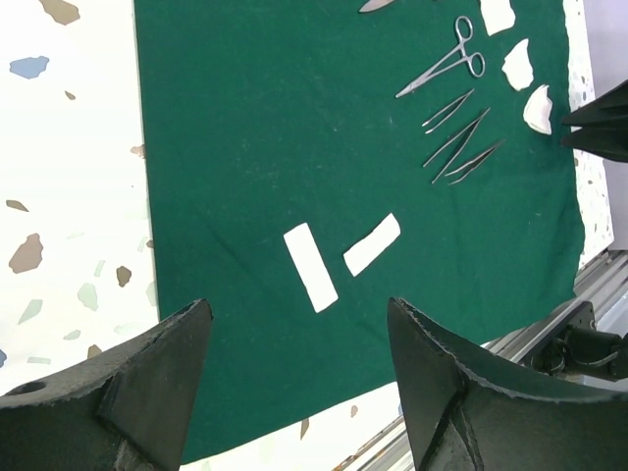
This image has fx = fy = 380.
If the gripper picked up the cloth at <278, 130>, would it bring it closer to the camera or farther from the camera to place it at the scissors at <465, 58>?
Farther.
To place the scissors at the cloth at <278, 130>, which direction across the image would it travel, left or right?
Left.
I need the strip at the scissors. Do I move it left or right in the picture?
Right.
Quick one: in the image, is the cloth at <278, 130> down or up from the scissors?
Down.
